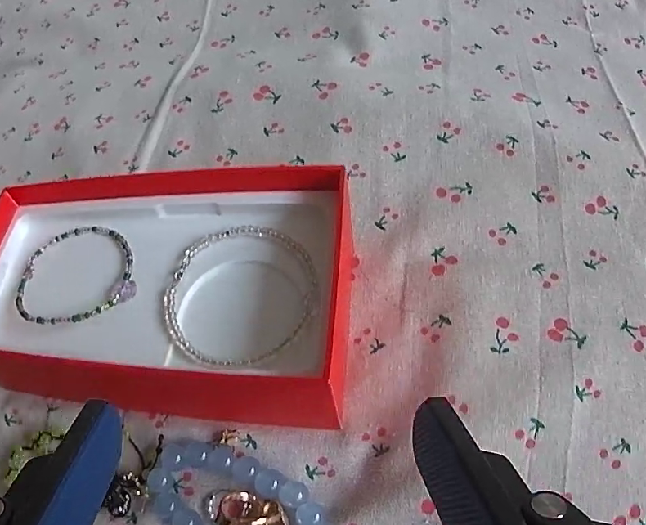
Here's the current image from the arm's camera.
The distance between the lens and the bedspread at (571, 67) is 29.6 cm.
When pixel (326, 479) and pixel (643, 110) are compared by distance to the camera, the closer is pixel (326, 479).
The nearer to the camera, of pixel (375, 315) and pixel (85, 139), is pixel (375, 315).
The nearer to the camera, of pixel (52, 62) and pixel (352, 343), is pixel (352, 343).
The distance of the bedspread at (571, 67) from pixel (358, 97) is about 15.5 cm.
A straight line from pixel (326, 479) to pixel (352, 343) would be 6.2 cm long.
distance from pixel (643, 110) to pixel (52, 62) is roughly 47.9 cm
